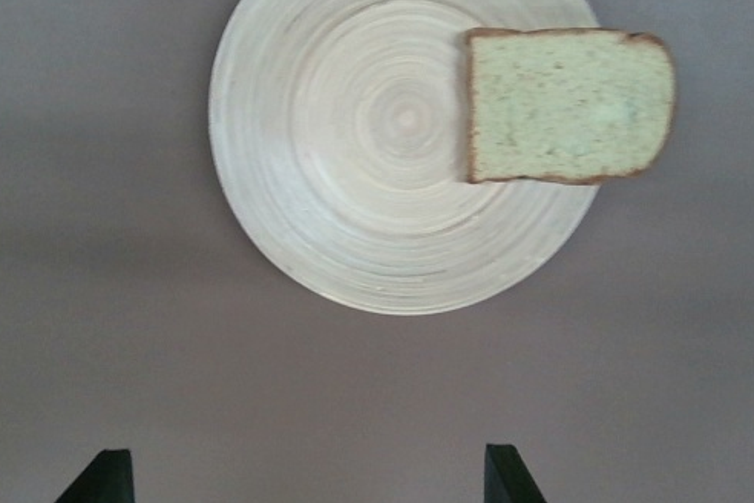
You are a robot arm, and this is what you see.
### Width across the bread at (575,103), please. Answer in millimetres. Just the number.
141

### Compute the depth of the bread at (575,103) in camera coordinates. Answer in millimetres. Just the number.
428

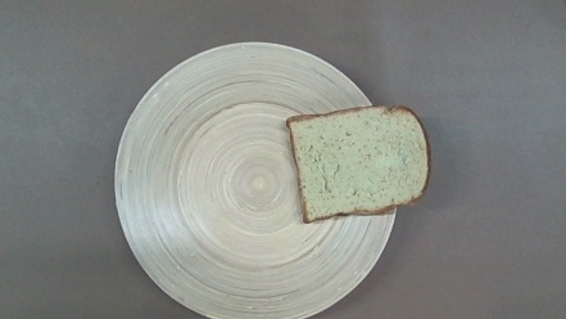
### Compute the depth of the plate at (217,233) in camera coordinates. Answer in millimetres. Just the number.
563

